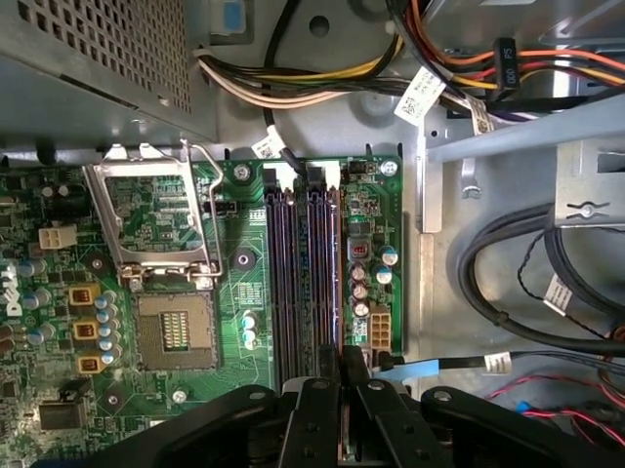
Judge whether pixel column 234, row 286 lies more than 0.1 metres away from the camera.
Yes

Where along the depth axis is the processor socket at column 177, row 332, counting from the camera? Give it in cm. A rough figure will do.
Estimated at 20 centimetres.

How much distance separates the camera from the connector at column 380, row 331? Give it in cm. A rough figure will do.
19 centimetres from the camera.

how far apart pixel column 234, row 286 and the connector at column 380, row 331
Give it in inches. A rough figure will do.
~3 inches

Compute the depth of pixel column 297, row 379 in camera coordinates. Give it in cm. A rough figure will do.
Close to 13 centimetres.

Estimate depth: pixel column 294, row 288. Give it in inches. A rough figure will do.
Estimated at 8 inches.

